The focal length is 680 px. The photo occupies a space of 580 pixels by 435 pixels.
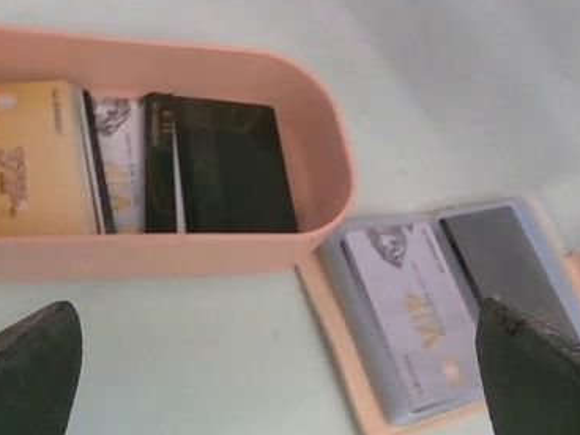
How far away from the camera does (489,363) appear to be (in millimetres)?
141

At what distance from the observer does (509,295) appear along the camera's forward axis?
1.142 ft

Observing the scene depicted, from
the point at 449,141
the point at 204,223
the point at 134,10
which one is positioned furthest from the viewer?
the point at 449,141

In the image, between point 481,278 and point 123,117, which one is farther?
point 481,278

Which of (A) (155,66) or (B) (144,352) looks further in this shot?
(A) (155,66)

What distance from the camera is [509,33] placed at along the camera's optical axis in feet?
1.57

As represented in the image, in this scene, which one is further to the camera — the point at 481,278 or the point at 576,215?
the point at 576,215

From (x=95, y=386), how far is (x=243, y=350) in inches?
2.51

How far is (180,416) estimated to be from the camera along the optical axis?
0.880 feet

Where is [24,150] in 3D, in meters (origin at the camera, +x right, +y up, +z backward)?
(-0.111, 0.028, -0.284)

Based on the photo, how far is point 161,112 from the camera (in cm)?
32.2

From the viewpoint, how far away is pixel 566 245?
1.290 ft

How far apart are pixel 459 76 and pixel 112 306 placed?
0.886ft

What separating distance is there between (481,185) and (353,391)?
16.0 centimetres

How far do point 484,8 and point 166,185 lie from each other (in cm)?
29.4

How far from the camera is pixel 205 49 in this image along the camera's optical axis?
0.31m

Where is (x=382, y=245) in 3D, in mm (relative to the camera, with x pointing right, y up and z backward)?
(44, -14, -327)

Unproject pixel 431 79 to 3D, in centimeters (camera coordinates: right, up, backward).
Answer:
(8.8, 8.5, -42.4)

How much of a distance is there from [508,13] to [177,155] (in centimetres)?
29.6

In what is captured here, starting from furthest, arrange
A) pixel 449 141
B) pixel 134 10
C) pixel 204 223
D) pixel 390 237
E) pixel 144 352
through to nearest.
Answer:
pixel 449 141 → pixel 134 10 → pixel 390 237 → pixel 204 223 → pixel 144 352

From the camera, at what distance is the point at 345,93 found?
0.39 metres

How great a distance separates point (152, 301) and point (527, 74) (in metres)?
0.31

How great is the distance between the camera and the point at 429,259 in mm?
337
